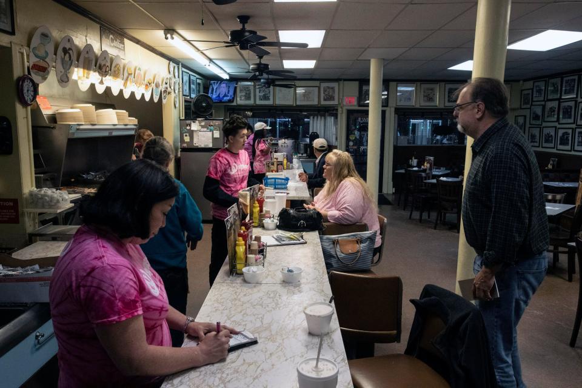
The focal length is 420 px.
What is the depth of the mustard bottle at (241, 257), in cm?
240.4
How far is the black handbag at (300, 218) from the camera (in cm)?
333.4
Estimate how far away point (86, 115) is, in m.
4.617
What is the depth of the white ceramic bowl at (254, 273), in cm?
227.1
